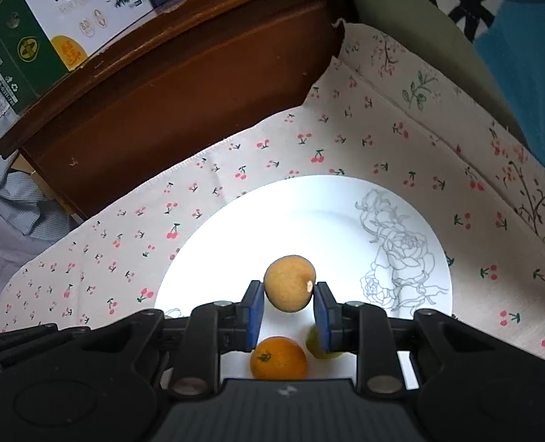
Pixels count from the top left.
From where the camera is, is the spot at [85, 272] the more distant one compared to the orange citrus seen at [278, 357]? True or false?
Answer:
true
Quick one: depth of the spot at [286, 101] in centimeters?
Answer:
36.4
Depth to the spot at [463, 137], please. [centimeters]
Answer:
17.6
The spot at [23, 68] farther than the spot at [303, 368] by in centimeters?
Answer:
10.1
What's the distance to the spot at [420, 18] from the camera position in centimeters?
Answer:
17.3
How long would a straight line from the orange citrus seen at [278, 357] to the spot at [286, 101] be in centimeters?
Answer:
29.1
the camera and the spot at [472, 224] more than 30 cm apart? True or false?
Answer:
false
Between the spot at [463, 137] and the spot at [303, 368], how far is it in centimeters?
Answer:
16.7
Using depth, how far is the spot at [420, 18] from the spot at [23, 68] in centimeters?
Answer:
39.7
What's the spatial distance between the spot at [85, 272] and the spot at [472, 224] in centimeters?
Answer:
37.0
